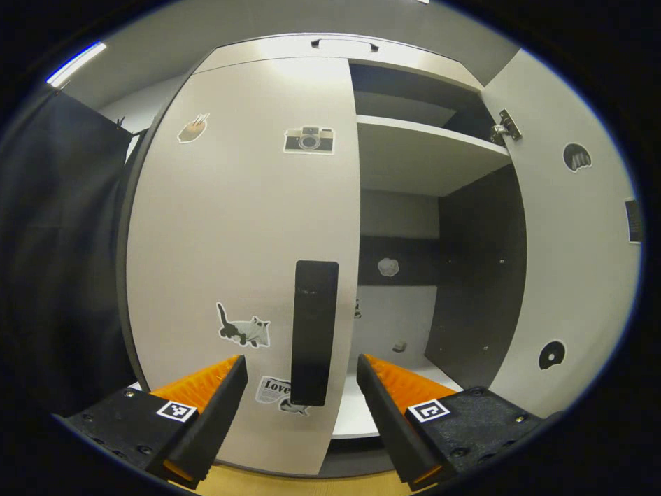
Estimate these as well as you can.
The depth of the spot at <275, 209> is 19.7 cm.
The z-distance from the camera to the spot at <165, 245> is 18.9 cm.
When the spot at <331, 82> and the spot at <434, 154> are compared by distance to the camera, the closer is the spot at <331, 82>.
